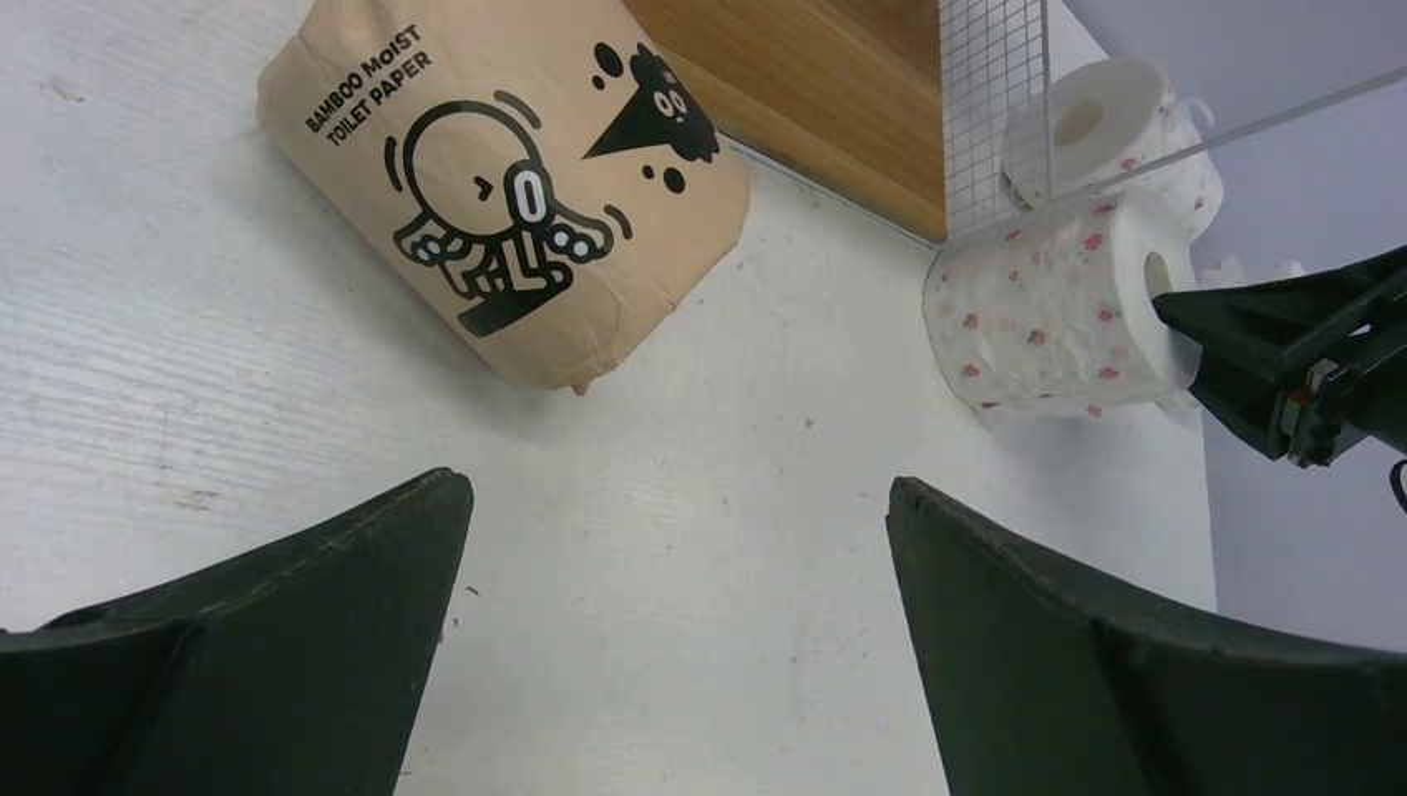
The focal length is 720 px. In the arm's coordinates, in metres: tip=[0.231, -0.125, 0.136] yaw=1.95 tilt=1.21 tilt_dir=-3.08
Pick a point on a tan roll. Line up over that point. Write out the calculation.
Tan roll: pixel (505, 184)
Spot straight below the gripper: (449, 516)
Error right in the image ≈ -0.025 m, ignoring height (the point only appears right of the landing spot because of the viewpoint)
Error up in the image ≈ 0.079 m
Image right, in the arm's axes = (cos(yaw), sin(yaw)) = (cos(1.95), sin(1.95)) = (-0.370, 0.929)
Image up, in the arm's axes = (-sin(yaw), cos(yaw)) = (-0.929, -0.370)
Move = error right · image right + error up · image up = -0.025 · (-0.370, 0.929) + 0.079 · (-0.929, -0.370) = (-0.064, -0.052) m
Target = tip + move = (0.231, -0.125) + (-0.064, -0.052) = (0.167, -0.177) m
Length of the move = √((-0.064)² + (-0.052)²) = 0.082 m
Lined up already (within 0.02 m)? 0.082 ≥ 0.02, so no
